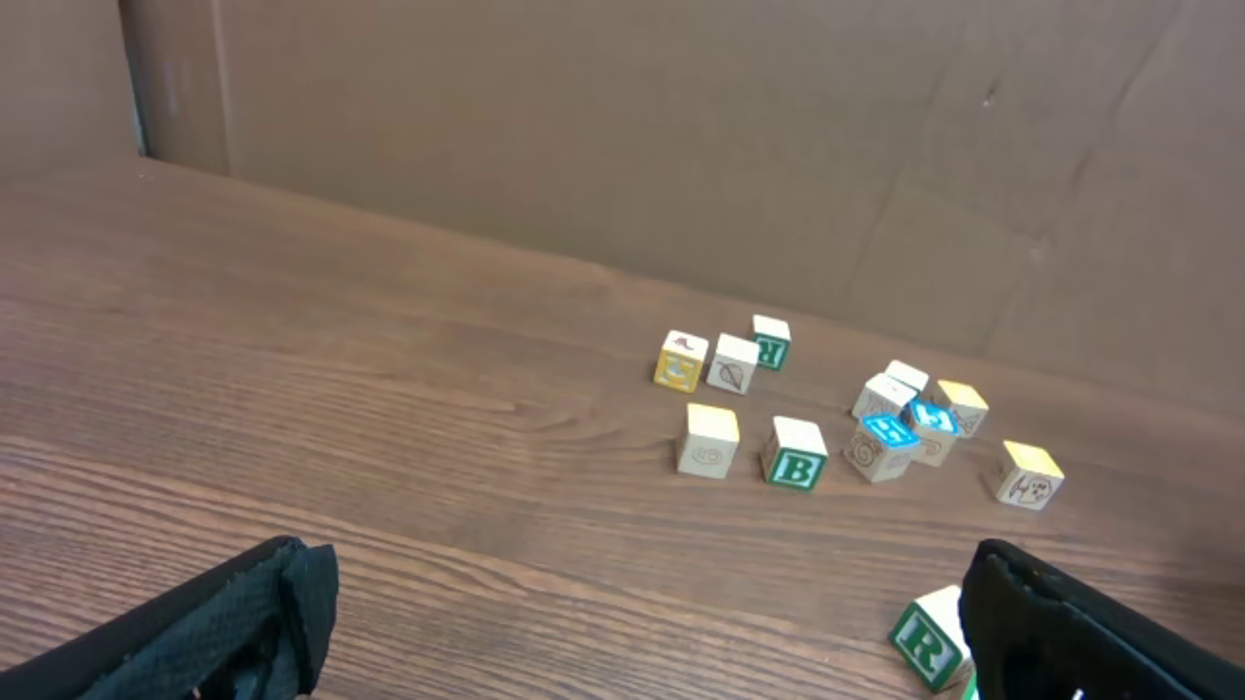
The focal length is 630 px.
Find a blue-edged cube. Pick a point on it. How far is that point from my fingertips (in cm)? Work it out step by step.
Where the fingertips would meet: at (619, 576), depth ≈ 9.5 cm
Blue-edged cube: at (884, 444), depth ≈ 40.5 cm
Forward = object depth - fingertip depth = 40.5 - 9.5 = 31.0 cm
Right of the fingertips ≈ 16.7 cm
Down from the fingertips ≈ 2.5 cm
Distance = √(forward² + right² + down²) = √(31.0² + 16.7² + 2.5²) = 35.3 cm
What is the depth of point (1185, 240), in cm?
55.7
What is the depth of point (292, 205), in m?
0.604
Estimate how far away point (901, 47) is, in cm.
51.8
